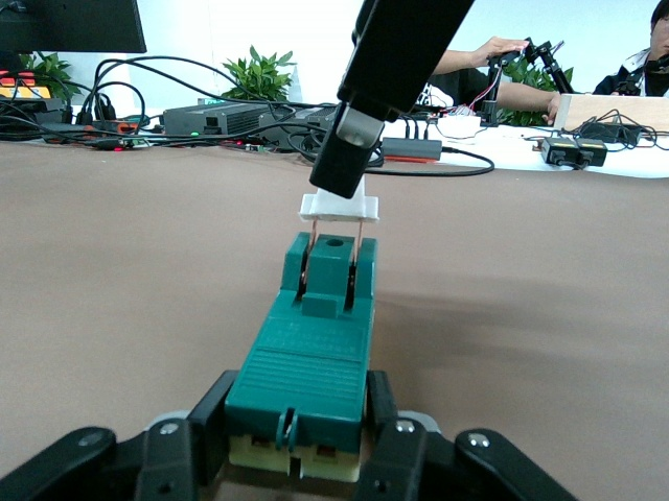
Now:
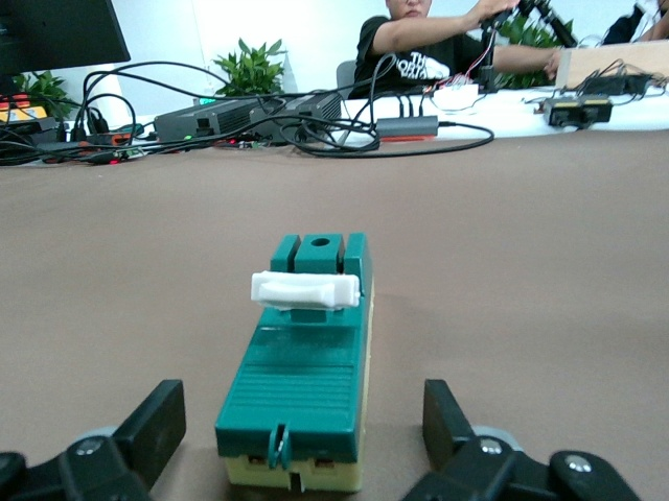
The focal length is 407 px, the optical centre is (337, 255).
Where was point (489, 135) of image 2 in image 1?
[489, 165]
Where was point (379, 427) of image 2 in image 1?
hidden
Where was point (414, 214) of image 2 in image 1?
[415, 231]
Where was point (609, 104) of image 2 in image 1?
[604, 150]
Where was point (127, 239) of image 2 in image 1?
[130, 224]
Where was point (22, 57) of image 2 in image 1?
[36, 36]
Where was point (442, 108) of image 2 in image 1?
[446, 134]
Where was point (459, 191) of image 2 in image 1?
[459, 214]
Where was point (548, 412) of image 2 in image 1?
[538, 425]
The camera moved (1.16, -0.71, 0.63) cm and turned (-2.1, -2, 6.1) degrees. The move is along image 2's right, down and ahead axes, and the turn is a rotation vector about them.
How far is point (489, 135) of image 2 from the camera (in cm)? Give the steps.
Match in image 1: (489, 165)
Lens distortion: small
Corrected for the turn = (489, 165) rotated by (2.1, 2, -6.1) degrees = (495, 131)
Parallax in x = 495 - 489 = 6 px, too small to triangulate
Depth ≈ 58.3 cm
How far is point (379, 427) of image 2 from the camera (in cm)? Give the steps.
Match in image 1: hidden, so can't triangulate
Depth ≈ 15.2 cm
